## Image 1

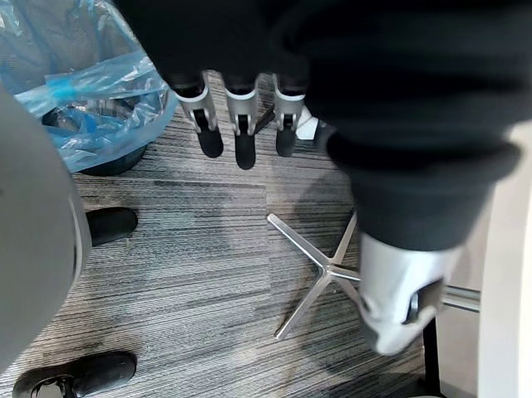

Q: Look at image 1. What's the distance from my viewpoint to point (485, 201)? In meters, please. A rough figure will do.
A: Approx. 0.06 m.
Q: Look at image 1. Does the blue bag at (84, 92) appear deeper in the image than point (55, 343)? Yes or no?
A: No.
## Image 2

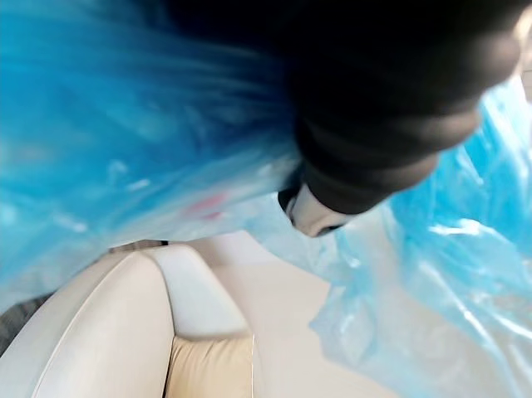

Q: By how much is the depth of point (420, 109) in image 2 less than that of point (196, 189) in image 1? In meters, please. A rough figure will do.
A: 0.54 m.
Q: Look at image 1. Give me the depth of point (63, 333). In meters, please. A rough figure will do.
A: Approx. 0.45 m.
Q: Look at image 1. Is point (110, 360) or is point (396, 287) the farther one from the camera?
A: Point (110, 360).
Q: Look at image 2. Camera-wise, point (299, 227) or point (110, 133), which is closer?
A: Point (110, 133).
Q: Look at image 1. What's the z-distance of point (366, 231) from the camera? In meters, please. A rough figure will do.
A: Approx. 0.07 m.
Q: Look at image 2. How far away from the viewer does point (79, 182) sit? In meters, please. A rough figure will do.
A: Approx. 0.08 m.
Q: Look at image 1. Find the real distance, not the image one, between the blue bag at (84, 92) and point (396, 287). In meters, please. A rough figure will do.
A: Approx. 0.25 m.
